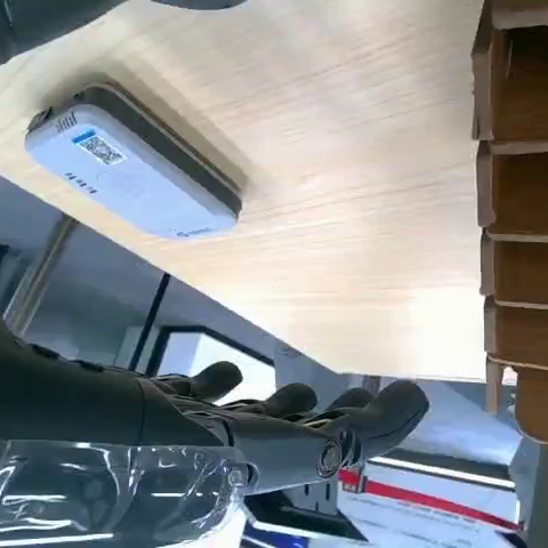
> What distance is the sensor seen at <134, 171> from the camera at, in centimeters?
~28.7 centimeters
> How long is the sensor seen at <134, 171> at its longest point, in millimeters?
~123 millimeters
